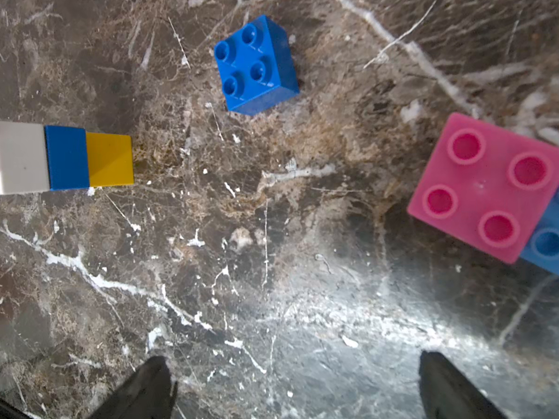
The small blue brick at (x=64, y=140) — left of the gripper or not? Return a boolean.
Answer: true
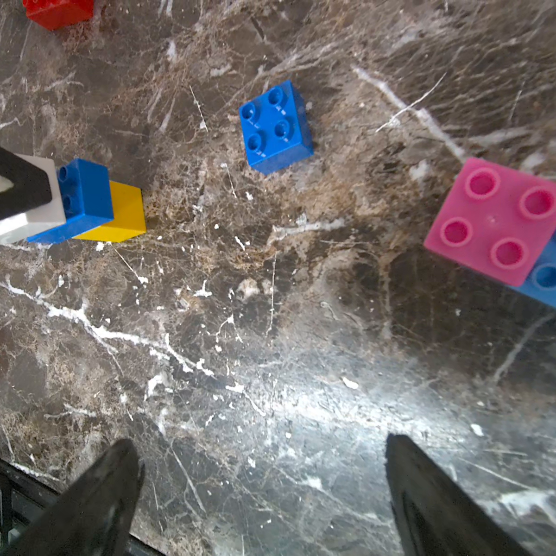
The pink brick at (x=502, y=211) — left of the gripper or not? Return a boolean.
Answer: false
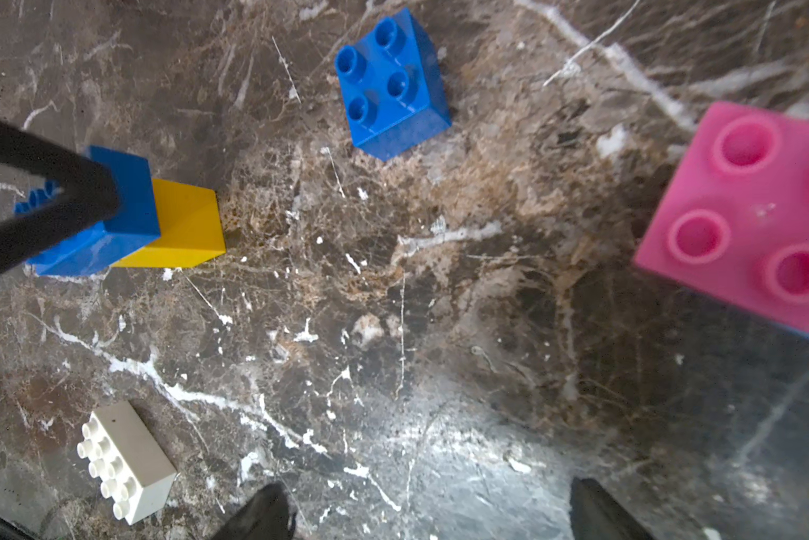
The blue brick at (x=387, y=68) — left of the gripper or not? Return a boolean.
Answer: true
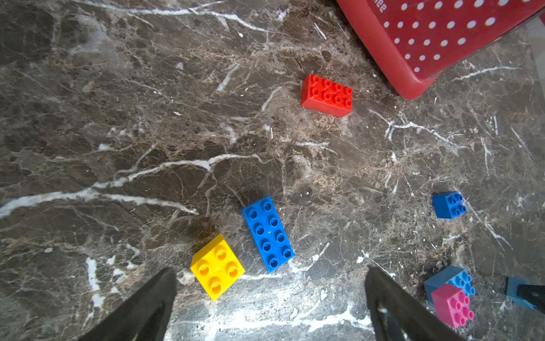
The long blue lego brick at (x=455, y=276) — left of the gripper or not? Return a boolean.
Answer: false
